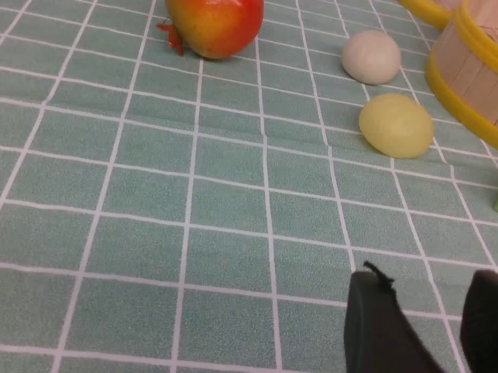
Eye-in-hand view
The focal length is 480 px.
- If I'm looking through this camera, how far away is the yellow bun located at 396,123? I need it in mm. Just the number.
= 353
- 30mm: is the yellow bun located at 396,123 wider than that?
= yes
